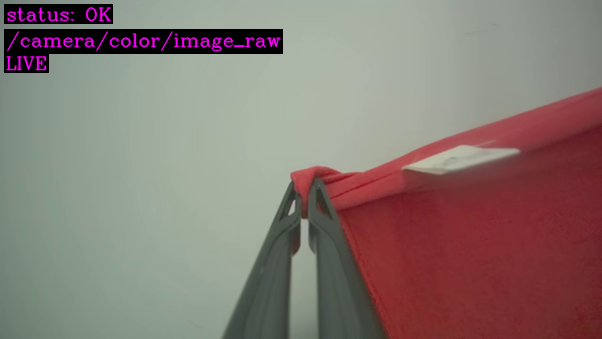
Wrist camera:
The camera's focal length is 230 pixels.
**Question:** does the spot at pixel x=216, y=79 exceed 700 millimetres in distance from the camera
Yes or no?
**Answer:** No

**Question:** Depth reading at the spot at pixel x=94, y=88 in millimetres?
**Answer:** Around 419 millimetres

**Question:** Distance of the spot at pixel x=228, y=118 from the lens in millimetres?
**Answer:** Around 456 millimetres

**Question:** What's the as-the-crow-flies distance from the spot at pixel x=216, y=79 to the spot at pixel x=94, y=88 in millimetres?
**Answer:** Around 236 millimetres

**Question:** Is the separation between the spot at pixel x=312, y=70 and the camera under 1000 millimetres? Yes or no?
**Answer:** Yes

